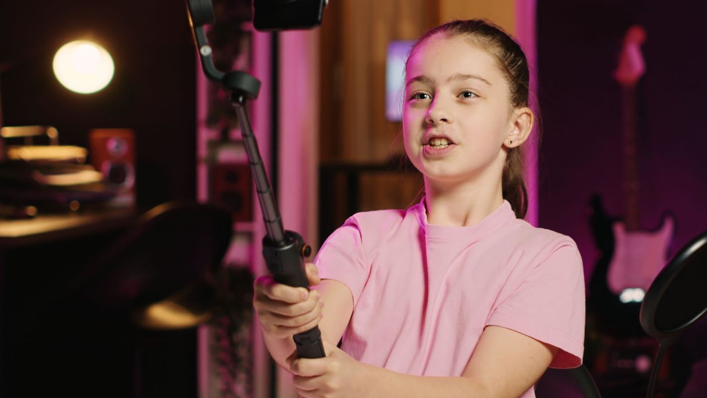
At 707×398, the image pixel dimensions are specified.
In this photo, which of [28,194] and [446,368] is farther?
[28,194]

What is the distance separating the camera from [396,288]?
132 cm

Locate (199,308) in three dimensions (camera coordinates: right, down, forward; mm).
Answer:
(-579, 411, 3982)

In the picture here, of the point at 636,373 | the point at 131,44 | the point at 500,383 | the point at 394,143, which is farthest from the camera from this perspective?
the point at 131,44

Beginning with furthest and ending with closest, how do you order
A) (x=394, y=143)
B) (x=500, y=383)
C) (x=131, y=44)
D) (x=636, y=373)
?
1. (x=131, y=44)
2. (x=636, y=373)
3. (x=394, y=143)
4. (x=500, y=383)

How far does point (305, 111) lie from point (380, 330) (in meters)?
3.21

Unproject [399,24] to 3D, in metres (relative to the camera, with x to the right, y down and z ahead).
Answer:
(0.31, -1.19, 7.11)

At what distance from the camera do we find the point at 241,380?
14.1 ft

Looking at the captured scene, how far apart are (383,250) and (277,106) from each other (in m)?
3.04

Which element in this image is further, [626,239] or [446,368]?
[626,239]

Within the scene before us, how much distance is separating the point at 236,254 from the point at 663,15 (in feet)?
7.04

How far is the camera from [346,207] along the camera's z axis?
686 centimetres

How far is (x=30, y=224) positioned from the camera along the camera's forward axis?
3.55 meters

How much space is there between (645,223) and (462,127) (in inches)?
144

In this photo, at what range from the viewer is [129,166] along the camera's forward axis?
14.3 ft

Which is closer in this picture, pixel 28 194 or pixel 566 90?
pixel 28 194

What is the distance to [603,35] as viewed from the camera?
15.2ft

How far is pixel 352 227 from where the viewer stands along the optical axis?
1382mm

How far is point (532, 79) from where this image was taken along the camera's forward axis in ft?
4.56

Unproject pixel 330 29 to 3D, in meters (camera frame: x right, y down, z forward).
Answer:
(-0.15, -1.16, 7.20)

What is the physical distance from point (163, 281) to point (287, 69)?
1.13 meters

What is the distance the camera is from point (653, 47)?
4631mm

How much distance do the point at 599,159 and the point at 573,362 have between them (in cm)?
352
